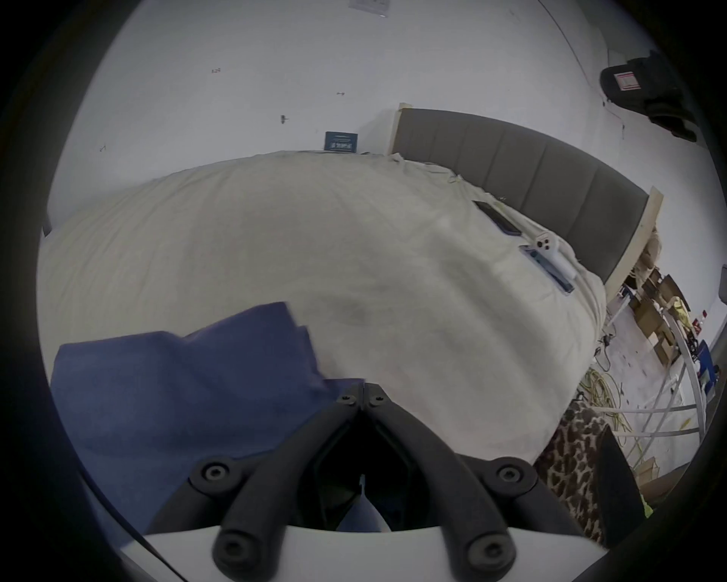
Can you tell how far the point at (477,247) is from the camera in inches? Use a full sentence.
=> The estimated depth of the point at (477,247) from the camera is 13.4 inches.
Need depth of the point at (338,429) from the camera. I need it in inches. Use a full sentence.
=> From where the picture was taken, the point at (338,429) is about 2.7 inches away.
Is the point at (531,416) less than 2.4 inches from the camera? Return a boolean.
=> false
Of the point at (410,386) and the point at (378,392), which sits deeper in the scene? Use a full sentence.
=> For the point at (410,386) versus the point at (378,392), the deeper object is the point at (410,386).
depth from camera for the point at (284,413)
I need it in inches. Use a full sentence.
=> The camera is separated from the point at (284,413) by 4.7 inches.
